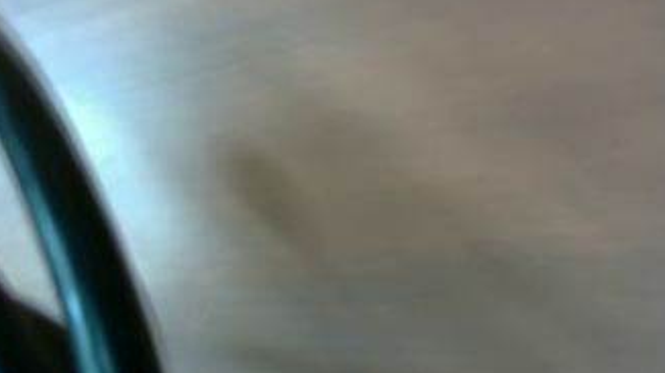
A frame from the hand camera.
### What is the distance between pixel (439, 206) and pixel (7, 223), measured point to point? In cm, please.
23.4cm

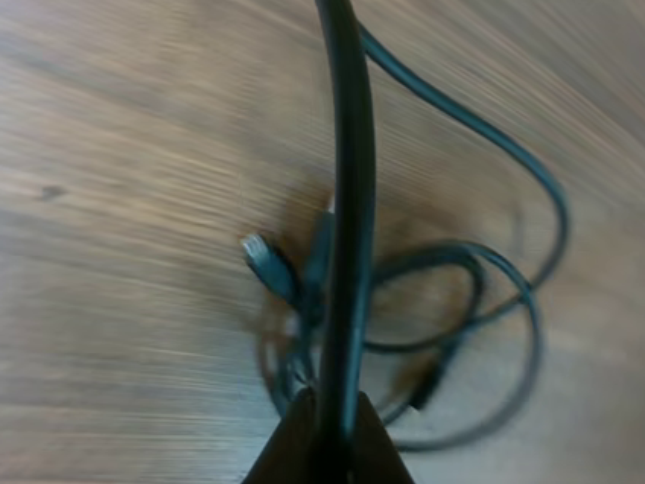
### What is the distance between pixel (250, 101) and pixel (391, 107), measured point to point? In cm, please.
6.8cm

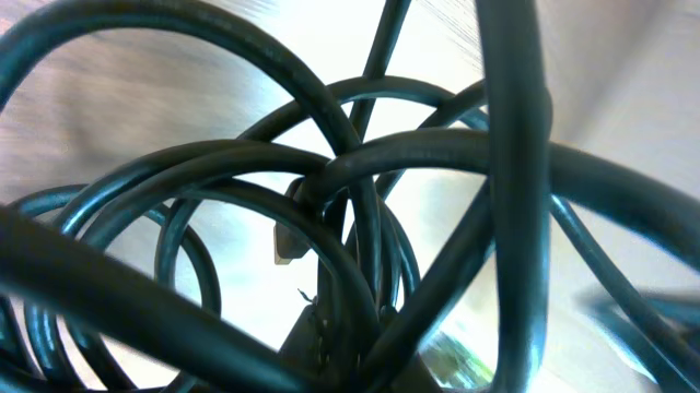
### What is the distance between pixel (431, 43) and pixel (433, 34), measured point to point? In cm, please.
0.5cm

